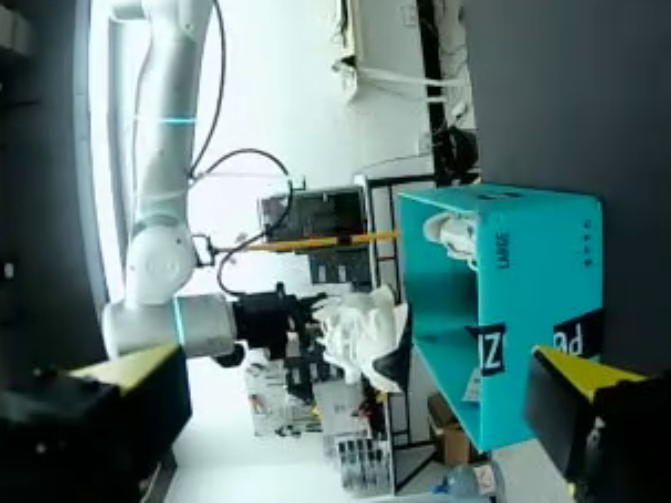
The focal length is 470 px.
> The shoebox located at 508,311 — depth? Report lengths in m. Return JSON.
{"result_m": 0.465}
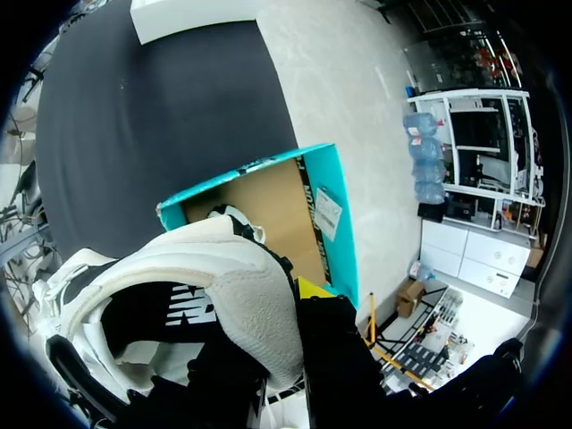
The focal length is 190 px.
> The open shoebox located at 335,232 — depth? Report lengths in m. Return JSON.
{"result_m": 0.393}
